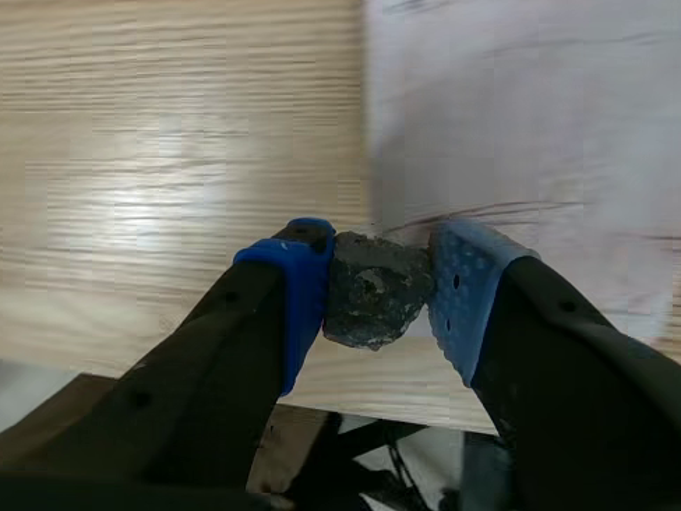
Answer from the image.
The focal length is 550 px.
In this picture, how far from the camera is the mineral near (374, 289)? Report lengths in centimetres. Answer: 12.8 centimetres.
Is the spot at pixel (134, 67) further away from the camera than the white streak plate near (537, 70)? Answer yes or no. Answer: Yes.
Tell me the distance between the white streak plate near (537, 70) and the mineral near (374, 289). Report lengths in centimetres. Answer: 5.8 centimetres.
